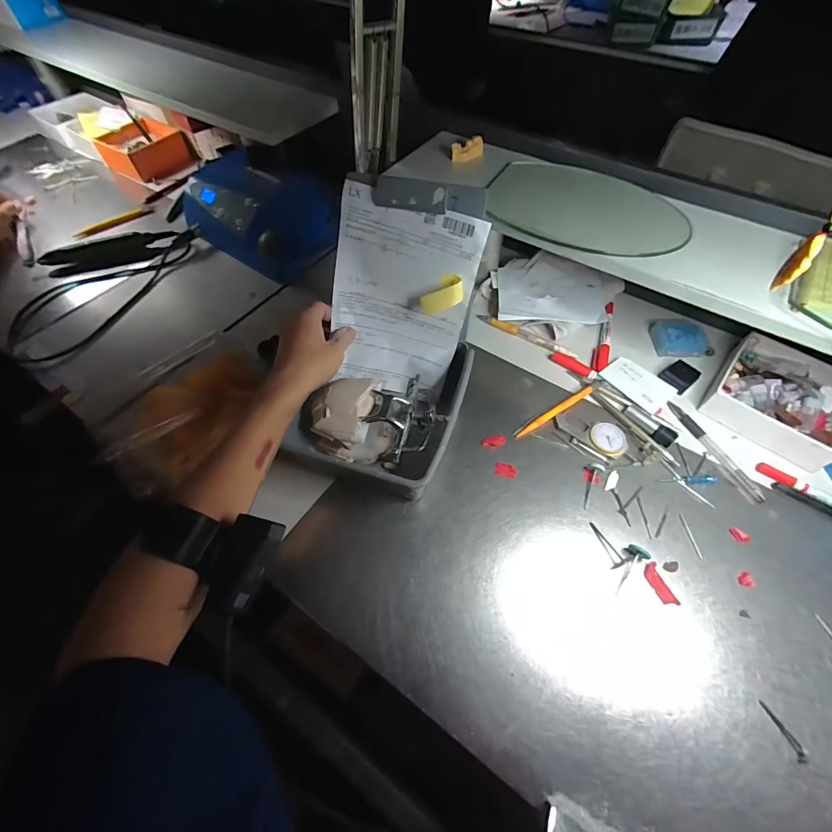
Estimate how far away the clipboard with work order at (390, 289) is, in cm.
40.7
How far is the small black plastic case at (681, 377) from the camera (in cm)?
48.1
